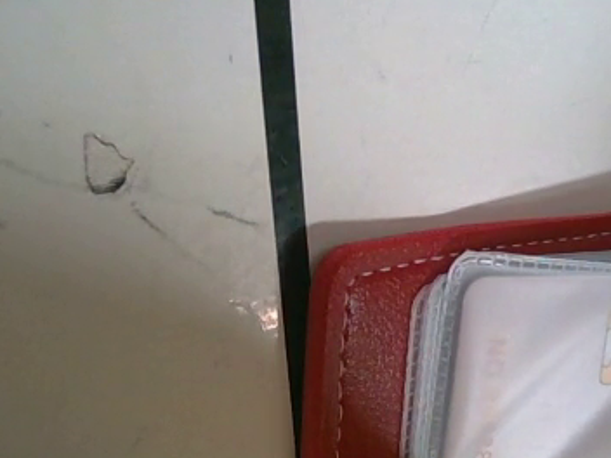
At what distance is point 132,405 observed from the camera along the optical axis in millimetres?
70

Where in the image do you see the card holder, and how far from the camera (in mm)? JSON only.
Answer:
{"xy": [354, 363], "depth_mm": 82}

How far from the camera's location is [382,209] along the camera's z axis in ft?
0.270

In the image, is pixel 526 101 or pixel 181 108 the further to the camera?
pixel 526 101

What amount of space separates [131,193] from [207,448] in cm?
3.0

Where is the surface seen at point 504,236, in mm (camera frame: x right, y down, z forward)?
(27, 1, 90)

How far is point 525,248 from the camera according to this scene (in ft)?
0.302

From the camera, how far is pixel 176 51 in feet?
0.214

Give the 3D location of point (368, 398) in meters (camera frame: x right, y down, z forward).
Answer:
(0.008, 0.021, 0.084)

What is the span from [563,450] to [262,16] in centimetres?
7.3

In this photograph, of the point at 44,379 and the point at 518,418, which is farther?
the point at 518,418

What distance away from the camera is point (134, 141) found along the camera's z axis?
0.065 meters

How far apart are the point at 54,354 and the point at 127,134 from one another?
0.021 meters

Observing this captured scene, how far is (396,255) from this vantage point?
82 mm

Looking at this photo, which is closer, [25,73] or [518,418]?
[25,73]

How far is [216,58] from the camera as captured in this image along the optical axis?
6.8 centimetres

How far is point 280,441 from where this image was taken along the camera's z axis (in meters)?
0.081

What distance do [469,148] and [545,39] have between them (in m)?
0.020
